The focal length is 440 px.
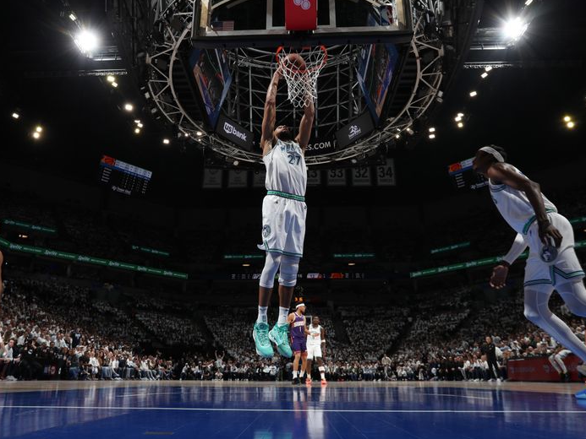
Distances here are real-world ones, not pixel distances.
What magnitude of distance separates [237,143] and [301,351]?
25.4ft

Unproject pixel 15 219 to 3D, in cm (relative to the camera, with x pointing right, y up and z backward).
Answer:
(-1871, -3, -2965)

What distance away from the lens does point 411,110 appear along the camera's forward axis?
16905 millimetres

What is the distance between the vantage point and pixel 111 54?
1521 cm

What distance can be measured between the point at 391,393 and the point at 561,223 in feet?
12.1

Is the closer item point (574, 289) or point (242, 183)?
point (574, 289)

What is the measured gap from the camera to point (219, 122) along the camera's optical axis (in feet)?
47.2

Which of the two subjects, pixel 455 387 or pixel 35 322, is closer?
pixel 455 387

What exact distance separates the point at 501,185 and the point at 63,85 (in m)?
24.4

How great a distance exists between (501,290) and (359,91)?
76.8 ft

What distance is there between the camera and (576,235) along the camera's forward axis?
30877mm

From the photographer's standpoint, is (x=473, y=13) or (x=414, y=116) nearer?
(x=473, y=13)

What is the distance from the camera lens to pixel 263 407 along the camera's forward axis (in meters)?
4.01

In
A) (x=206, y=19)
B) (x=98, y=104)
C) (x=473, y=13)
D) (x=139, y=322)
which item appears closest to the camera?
(x=206, y=19)

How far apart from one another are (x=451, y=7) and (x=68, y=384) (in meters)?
13.5

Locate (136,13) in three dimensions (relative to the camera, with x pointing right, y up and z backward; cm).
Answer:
(-433, 572, -1217)

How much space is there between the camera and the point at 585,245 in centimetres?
2813

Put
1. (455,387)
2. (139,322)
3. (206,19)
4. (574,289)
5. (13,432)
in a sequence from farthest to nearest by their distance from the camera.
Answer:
(139,322)
(455,387)
(206,19)
(574,289)
(13,432)

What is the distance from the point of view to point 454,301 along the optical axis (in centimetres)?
3335

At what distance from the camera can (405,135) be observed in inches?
676

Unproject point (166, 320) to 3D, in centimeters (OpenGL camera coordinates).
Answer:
(-935, -745, -3235)

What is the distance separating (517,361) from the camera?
49.8ft

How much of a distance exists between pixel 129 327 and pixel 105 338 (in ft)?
10.3
